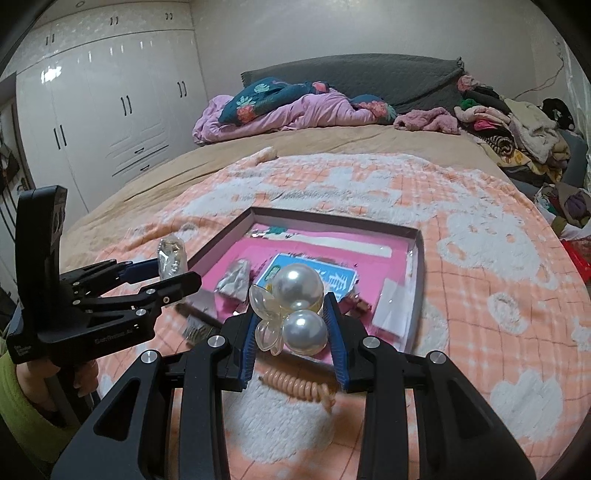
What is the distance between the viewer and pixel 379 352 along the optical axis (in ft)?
0.21

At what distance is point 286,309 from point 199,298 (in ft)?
0.65

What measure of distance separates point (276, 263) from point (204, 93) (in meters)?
3.06

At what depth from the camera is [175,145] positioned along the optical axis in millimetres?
2200

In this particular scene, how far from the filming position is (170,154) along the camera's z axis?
2176mm

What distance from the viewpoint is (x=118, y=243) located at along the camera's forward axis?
48.5cm

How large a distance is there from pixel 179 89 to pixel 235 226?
273.5cm

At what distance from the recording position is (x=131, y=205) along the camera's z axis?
74.0 cm

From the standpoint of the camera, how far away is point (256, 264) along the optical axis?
33.9cm

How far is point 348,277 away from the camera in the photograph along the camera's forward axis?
0.29 m

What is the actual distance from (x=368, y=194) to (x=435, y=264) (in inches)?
9.73

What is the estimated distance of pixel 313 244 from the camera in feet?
1.17

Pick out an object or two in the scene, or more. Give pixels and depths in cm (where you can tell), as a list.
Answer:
- pearl hair clip (296,299): 9.7 cm
- peach spiral hair tie (299,386)

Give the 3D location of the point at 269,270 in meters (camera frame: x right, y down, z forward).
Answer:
(-0.035, 0.040, 0.323)

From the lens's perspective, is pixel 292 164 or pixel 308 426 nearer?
pixel 308 426

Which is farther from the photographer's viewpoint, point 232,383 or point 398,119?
point 398,119

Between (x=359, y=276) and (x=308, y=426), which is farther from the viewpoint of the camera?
(x=359, y=276)

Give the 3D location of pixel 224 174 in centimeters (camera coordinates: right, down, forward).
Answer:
(-23.0, -23.0, 71.2)
